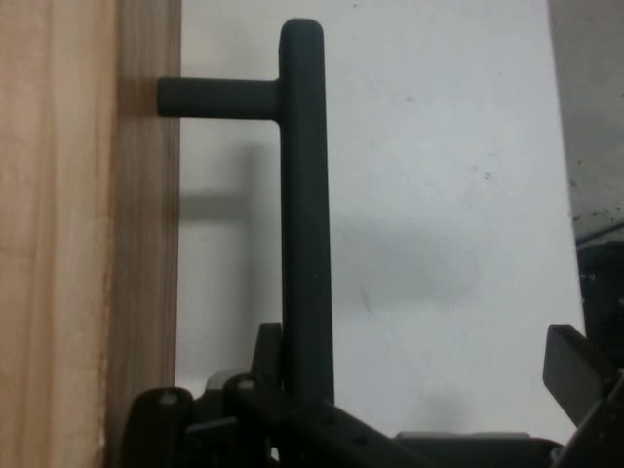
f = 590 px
Prompt: Tell me which of the spot at (227, 415) and the drawer handle at (305, 205) sits nearer to the lens.
Response: The spot at (227, 415)

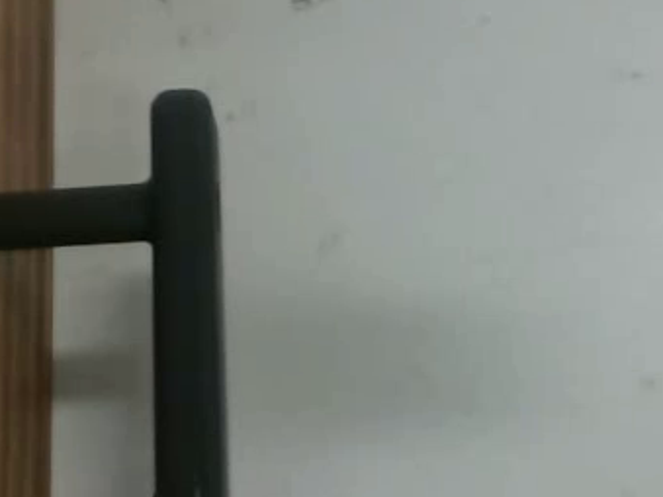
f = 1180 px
Prompt: Tell me which of the handle at (188, 290) and the spot at (96, 6) sits nearer to the lens.
Response: The handle at (188, 290)

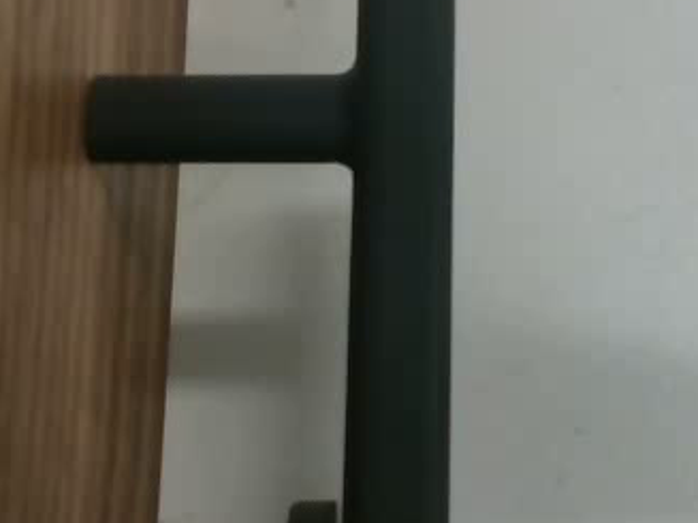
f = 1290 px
Prompt: Tell me which of the spot at (568, 440) and the handle at (398, 284) sits nearer to the lens.
Response: The handle at (398, 284)

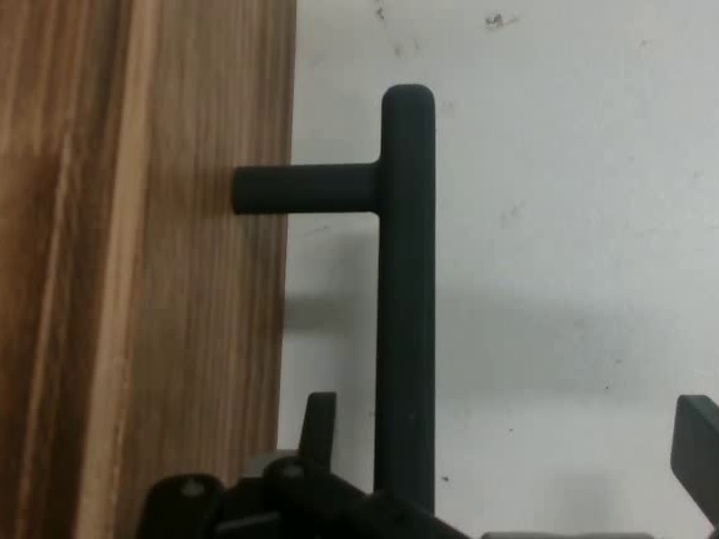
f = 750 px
Prompt: Tell me which of the black drawer handle at (408, 293) and the spot at (316, 535) sits nearer to the lens.
Response: The spot at (316, 535)

